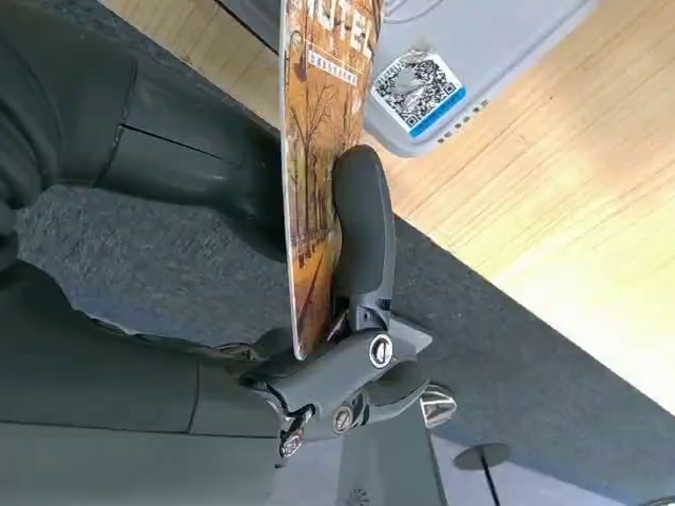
Prompt: For this photo, is the spot at pixel <590, 273> or the sensor located at <487, 36> closer to the camera?
Response: The sensor located at <487, 36> is nearer the lens.

Prompt: Range to the spot at pixel <523, 190>? Give it in inches.
Response: Roughly 8.4 inches.

Prompt: How distant is the spot at pixel <557, 249> from the spot at pixel <523, 190>? Give it in inches.
Response: It comes to 1.9 inches.

Prompt: i need the depth for the spot at pixel <524, 30>
Give it in inches.
Response: The depth is 5.4 inches.

Prompt: How far does the sensor located at <487, 36> sit from the spot at pixel <380, 138>? Give it in inches.
Response: Approximately 1.7 inches.

Prompt: More than 9 inches between the camera and the spot at pixel <403, 66>?
Response: Nope

Prompt: Hey, which is nearer the camera, the spot at pixel <380, 138> or the spot at pixel <517, 105>?
Response: Going with the spot at pixel <380, 138>.

Prompt: Quick one: depth of the spot at pixel <557, 249>? Give it in inches.
Response: Estimated at 9.5 inches.

